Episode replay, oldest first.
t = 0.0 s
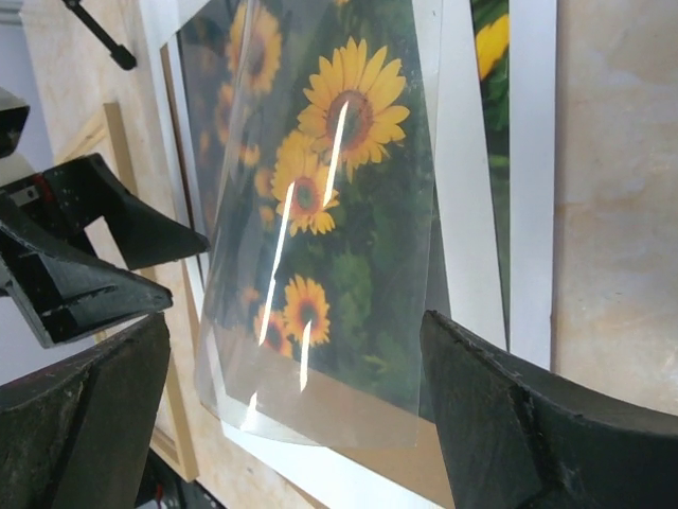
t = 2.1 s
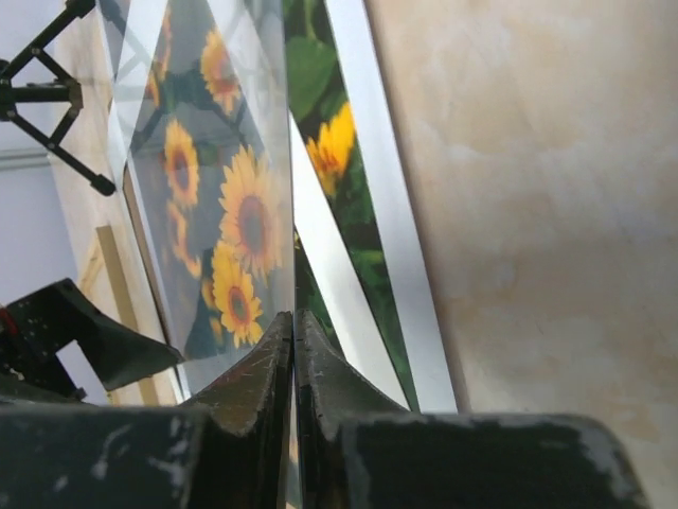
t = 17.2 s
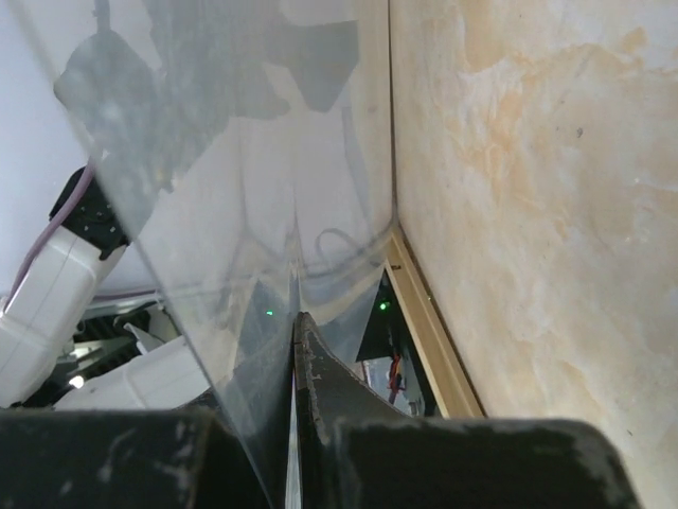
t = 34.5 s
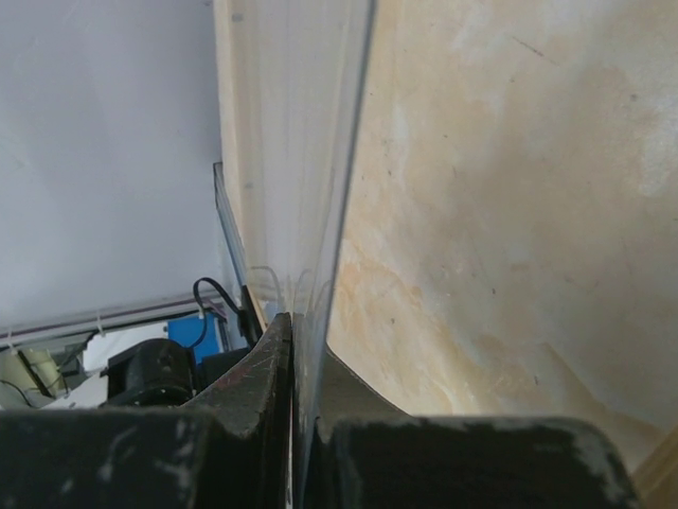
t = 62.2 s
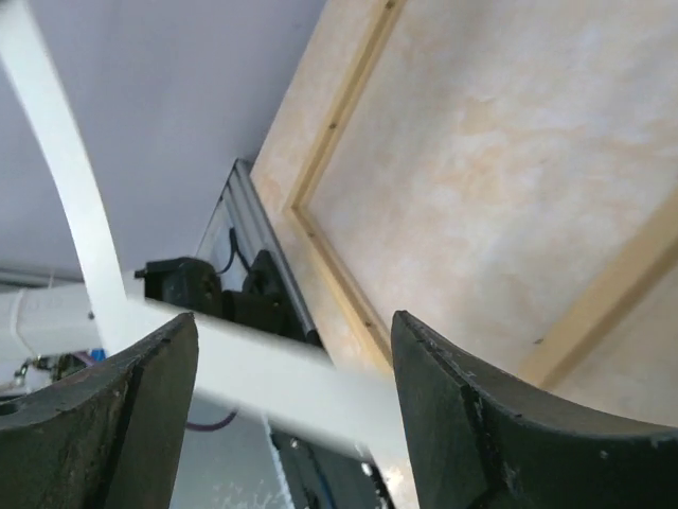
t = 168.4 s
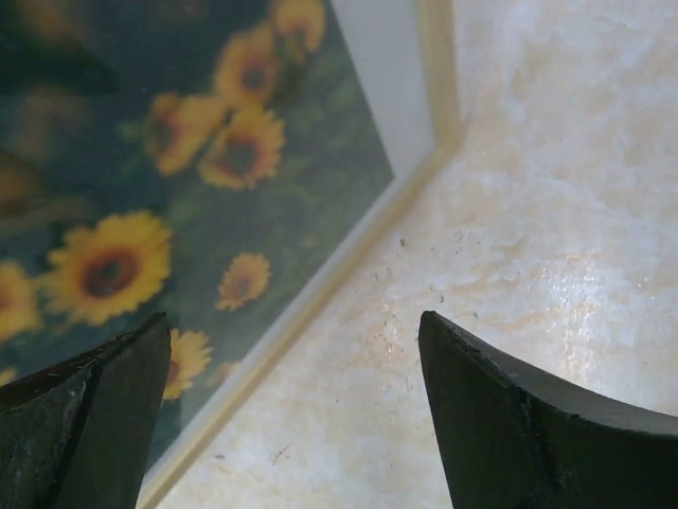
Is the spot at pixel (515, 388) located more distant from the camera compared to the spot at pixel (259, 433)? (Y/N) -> N
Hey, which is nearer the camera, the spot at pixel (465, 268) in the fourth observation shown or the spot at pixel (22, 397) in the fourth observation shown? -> The spot at pixel (465, 268) in the fourth observation shown
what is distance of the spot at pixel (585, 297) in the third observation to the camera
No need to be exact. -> 13 centimetres
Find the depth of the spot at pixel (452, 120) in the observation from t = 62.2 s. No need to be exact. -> 35 centimetres
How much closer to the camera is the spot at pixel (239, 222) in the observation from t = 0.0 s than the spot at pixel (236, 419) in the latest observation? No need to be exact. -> 12 centimetres
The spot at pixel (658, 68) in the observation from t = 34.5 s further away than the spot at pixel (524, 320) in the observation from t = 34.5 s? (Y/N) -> N
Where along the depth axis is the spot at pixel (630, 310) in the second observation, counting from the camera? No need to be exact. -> 9 centimetres
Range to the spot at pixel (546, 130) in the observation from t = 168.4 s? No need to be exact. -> 36 centimetres
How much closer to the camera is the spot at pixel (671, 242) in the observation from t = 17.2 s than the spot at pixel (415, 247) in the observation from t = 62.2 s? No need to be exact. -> 26 centimetres
